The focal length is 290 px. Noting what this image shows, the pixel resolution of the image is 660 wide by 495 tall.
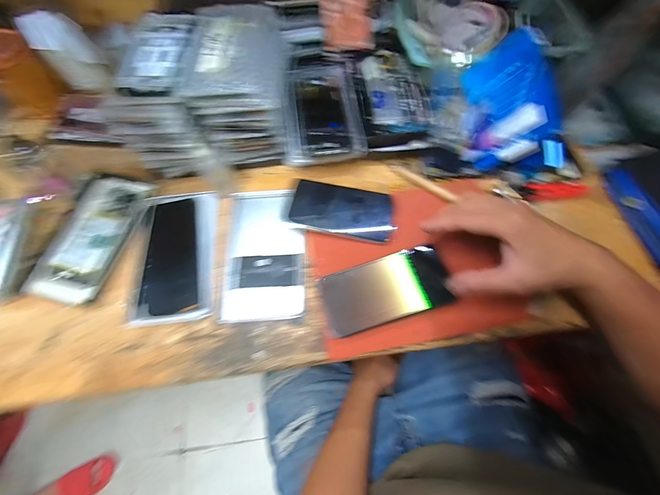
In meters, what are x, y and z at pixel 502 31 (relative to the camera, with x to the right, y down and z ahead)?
(0.249, -0.312, 0.411)

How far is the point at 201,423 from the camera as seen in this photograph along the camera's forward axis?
911 millimetres

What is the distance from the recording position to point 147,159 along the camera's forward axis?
399mm

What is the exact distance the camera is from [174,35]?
1.202ft

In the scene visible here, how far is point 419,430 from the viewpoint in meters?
0.43

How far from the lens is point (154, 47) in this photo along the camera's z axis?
359 millimetres

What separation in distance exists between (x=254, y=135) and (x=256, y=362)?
293mm

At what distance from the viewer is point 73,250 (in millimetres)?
388

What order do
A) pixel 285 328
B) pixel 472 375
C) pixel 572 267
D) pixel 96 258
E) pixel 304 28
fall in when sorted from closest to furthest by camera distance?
1. pixel 572 267
2. pixel 285 328
3. pixel 96 258
4. pixel 304 28
5. pixel 472 375

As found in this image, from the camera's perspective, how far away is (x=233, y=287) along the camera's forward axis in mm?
369

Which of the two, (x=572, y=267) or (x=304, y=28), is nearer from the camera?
(x=572, y=267)

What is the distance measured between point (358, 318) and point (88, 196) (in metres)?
0.44

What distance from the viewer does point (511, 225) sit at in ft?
0.88

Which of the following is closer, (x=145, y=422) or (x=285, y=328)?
(x=285, y=328)

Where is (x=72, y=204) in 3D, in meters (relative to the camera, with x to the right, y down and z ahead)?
(-0.380, -0.063, 0.420)

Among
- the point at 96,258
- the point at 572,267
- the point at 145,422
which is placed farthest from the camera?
the point at 145,422

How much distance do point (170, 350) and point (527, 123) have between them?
0.52m

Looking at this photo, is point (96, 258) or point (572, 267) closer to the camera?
point (572, 267)

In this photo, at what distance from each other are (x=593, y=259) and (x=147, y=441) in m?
1.19

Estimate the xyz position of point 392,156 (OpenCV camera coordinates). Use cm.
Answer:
(9.7, -14.0, 44.2)

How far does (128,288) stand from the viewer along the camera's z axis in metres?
0.37

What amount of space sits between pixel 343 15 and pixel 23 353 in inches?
24.27

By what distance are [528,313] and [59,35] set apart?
0.74 metres
